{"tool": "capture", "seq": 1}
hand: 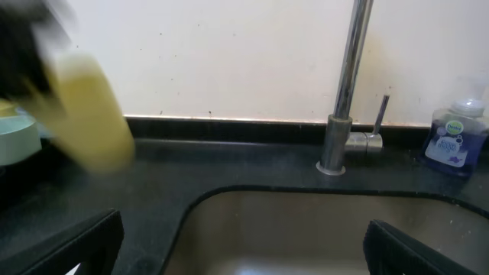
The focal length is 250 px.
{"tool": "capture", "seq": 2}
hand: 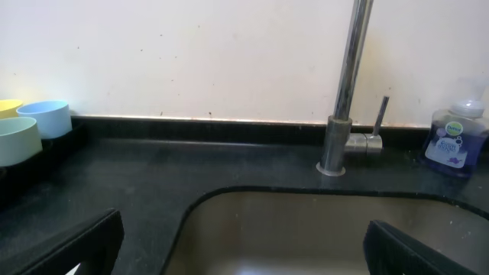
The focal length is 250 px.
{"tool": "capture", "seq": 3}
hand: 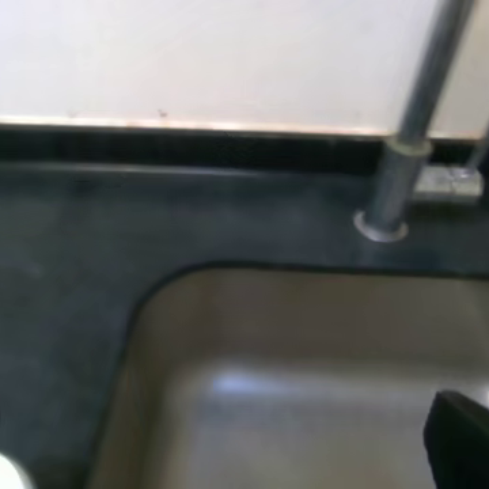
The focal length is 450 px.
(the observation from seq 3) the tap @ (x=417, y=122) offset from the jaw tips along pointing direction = 11.4 inches
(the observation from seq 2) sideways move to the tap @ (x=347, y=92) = 5.8 inches right
